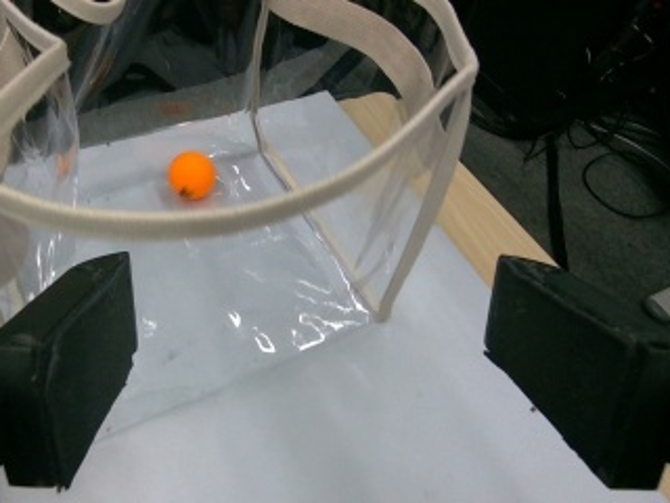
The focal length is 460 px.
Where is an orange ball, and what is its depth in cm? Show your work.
Position in the image: (191, 168)
Edge pixels: (191, 151), (191, 198)
Size in pixels = 198 − 151 = 47 px
True size ≈ 4.1 cm
Depth = focal length × true size ÷ size in pixels = 460 × 4.1 ÷ 47 = 40.1 cm
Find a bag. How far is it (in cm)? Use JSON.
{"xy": [313, 91], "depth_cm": 50.8}
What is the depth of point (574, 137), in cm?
151.5
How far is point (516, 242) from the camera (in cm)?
44.1
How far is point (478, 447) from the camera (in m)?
0.308
